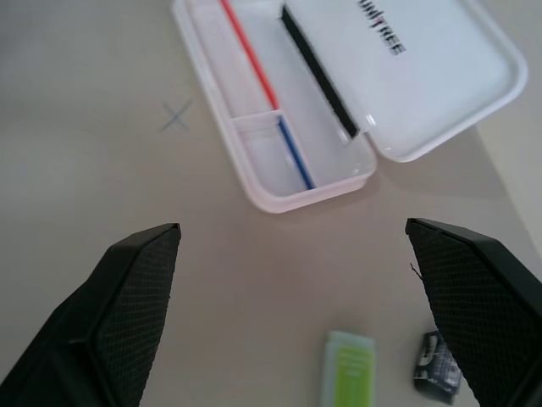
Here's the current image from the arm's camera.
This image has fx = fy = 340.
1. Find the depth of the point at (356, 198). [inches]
8.7 in
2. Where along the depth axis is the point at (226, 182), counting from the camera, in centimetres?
21.2 cm
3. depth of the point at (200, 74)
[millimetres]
237 mm
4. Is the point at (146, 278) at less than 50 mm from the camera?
no
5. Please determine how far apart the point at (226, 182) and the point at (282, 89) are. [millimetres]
88 mm
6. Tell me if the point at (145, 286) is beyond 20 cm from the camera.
no
